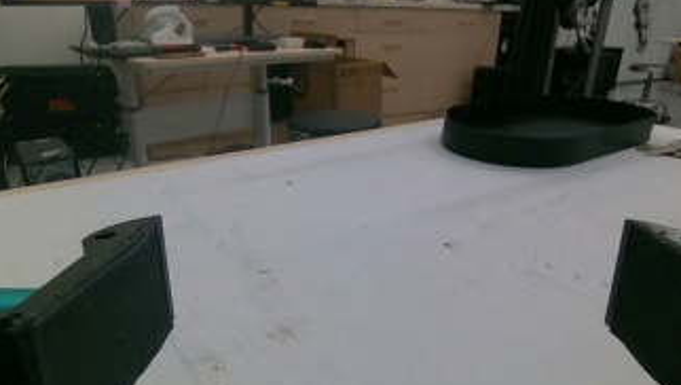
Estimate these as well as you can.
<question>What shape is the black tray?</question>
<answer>It is an elongated oval with rounded ends and a raised rim.</answer>
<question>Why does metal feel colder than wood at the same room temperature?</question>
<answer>Metal conducts heat away from your skin faster than wood does.</answer>
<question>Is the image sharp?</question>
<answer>No, it looks somewhat soft and grainy, especially in the background.</answer>
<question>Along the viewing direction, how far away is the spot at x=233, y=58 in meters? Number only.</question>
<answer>1.48</answer>
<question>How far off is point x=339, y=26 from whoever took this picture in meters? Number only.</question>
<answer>2.26</answer>
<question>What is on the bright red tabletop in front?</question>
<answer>The tabletop in front is white, not red, and a black tray sits on it.</answer>
